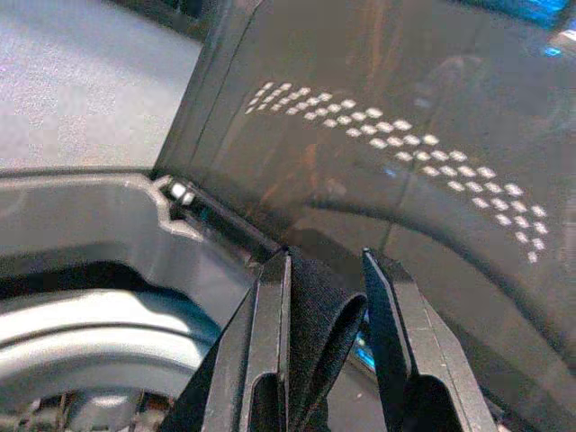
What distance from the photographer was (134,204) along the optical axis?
1.110 feet

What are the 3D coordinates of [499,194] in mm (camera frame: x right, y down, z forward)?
(132, -10, 227)

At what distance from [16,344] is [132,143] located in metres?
0.297

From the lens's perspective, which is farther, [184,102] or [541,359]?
[184,102]

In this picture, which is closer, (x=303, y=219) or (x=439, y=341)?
(x=439, y=341)

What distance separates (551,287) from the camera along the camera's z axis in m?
0.212

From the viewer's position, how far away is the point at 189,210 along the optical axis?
0.350 meters

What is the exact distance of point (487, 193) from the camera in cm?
23.1

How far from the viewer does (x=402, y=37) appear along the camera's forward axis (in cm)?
25.7

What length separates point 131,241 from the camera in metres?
0.343

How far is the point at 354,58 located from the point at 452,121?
0.089 metres

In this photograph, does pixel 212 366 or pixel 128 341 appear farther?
pixel 128 341

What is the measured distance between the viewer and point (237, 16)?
0.334m

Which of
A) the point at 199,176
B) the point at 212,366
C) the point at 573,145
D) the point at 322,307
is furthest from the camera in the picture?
the point at 199,176

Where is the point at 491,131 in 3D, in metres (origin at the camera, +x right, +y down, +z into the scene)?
(0.128, -0.050, 0.229)

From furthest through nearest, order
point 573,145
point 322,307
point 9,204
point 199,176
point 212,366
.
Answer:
point 199,176 → point 9,204 → point 573,145 → point 322,307 → point 212,366

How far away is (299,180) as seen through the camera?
0.994ft

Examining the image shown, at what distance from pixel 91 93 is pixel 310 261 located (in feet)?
1.483

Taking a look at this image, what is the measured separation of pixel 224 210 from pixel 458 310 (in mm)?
209

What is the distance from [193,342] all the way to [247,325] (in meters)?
0.332

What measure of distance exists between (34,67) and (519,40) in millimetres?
454

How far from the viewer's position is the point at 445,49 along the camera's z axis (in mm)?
243

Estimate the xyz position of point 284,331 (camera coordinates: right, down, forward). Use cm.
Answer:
(-0.1, 2.5, 7.5)
